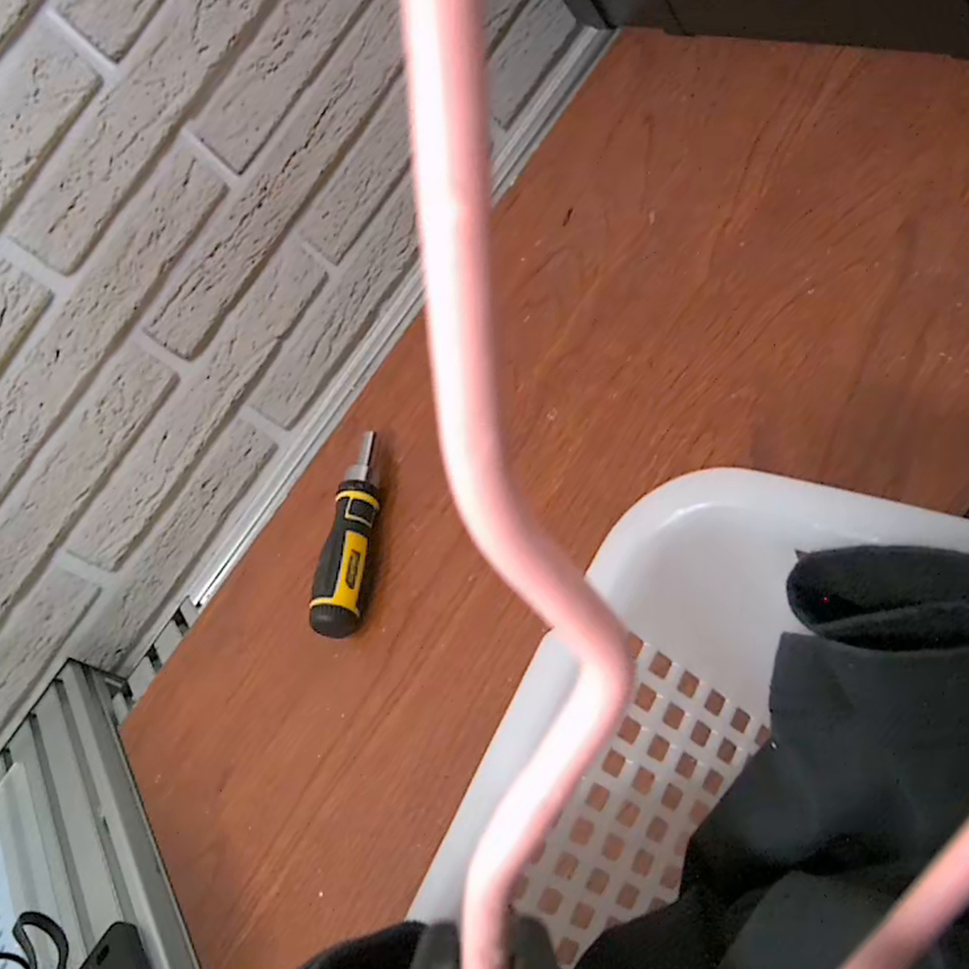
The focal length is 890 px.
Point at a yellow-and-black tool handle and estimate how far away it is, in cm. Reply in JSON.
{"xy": [344, 568], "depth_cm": 47.4}
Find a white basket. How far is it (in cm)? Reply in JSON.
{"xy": [696, 558], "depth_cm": 26.2}
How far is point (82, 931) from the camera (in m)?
0.50
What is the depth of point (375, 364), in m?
0.63
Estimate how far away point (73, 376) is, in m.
0.57
